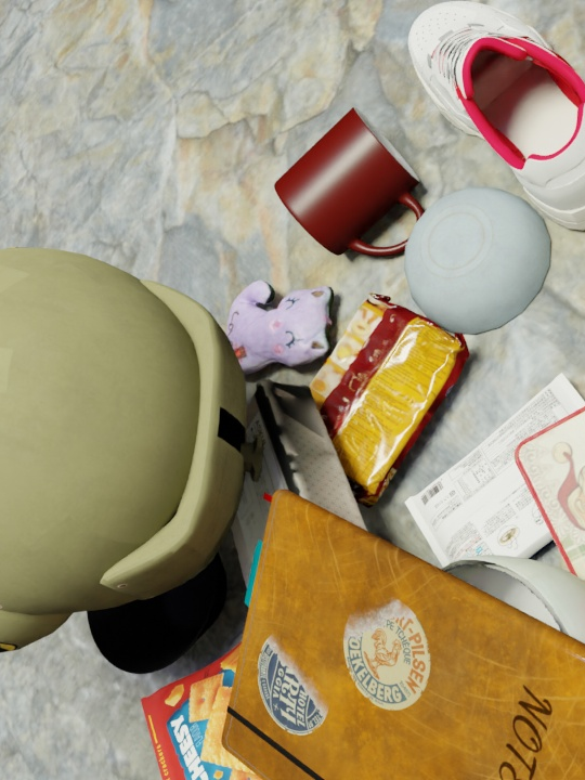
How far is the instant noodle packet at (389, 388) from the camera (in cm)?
69.1
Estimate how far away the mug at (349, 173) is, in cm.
74.0
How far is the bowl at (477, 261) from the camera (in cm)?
68.1
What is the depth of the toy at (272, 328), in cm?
76.1
